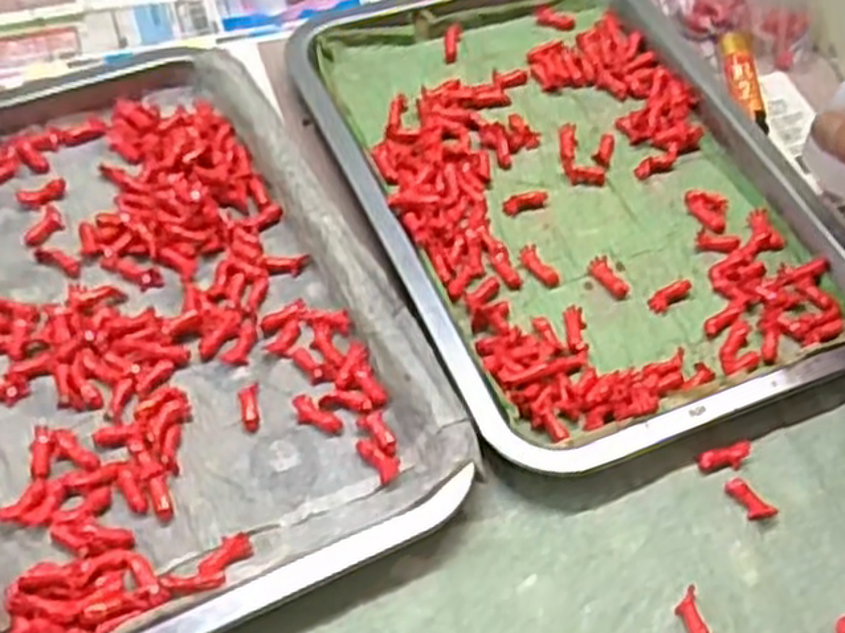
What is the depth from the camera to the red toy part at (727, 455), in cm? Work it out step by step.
Edges: (696, 465), (751, 450)
True size across the line of sight ≈ 2.4 cm
Size in the image = √((751 − 696)² + (465 − 450)²) = 57 px
Focal length ≈ 940 px
Distance from the camera = focal length × true size / size in the image = 940 × 2.4 / 57 = 39.6 cm
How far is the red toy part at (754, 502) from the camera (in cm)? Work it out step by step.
Edges: (726, 481), (769, 519)
True size across the line of sight ≈ 2.4 cm
Size in the image = √((769 − 726)² + (519 − 481)²) = 57 px
Distance from the camera = focal length × true size / size in the image = 940 × 2.4 / 57 = 39.6 cm
